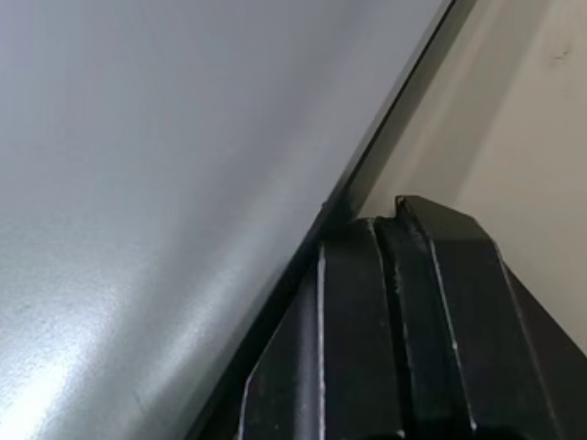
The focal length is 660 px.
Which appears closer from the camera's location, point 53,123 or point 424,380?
point 424,380

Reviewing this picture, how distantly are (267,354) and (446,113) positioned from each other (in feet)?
0.191

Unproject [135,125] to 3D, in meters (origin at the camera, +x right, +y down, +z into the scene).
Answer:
(-0.023, -0.014, 0.096)

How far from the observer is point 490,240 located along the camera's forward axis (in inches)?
2.97

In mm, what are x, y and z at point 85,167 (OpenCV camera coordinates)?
(-29, -7, 94)

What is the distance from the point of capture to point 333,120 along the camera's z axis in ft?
0.292

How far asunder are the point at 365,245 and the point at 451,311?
0.014 m

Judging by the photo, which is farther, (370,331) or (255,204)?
(255,204)

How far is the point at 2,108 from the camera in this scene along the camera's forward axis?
0.099m

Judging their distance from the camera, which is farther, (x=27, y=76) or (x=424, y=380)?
(x=27, y=76)

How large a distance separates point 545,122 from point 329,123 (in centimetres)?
4.2

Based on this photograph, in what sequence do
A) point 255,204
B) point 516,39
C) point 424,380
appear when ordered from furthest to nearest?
1. point 516,39
2. point 255,204
3. point 424,380

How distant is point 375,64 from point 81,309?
5.1cm

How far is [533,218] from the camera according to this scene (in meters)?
0.101

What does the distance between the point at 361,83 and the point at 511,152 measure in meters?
0.030

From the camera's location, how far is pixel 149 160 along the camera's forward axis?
9.3cm

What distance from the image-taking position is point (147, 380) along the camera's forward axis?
77 millimetres

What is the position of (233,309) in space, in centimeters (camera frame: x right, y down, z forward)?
(-0.7, 1.0, 7.8)

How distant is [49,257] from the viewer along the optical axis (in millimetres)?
89

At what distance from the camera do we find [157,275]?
0.279 feet

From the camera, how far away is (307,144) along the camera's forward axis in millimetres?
88

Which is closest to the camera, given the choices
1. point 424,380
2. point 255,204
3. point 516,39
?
point 424,380
